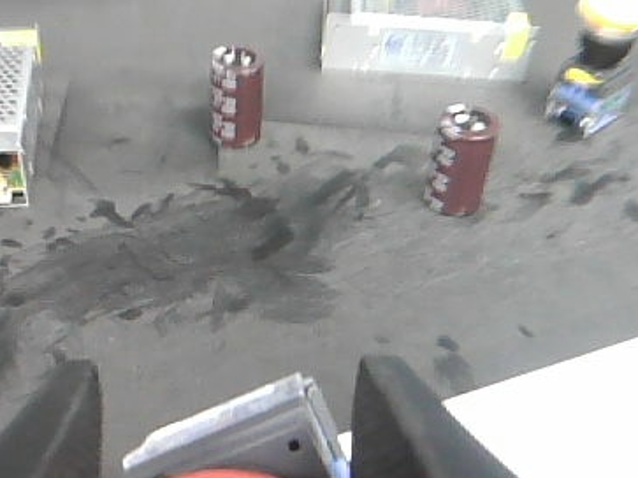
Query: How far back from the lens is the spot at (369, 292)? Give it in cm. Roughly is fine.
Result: Maybe 41 cm.
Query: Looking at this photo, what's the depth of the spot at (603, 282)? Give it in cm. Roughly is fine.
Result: Its depth is about 43 cm.
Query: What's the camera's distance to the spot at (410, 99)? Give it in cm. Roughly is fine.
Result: 55 cm or so.
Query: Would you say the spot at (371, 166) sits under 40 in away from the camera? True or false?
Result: true
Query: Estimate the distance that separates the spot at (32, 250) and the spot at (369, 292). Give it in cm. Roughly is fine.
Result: approx 17 cm
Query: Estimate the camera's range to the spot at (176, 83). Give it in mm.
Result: About 549 mm from the camera.
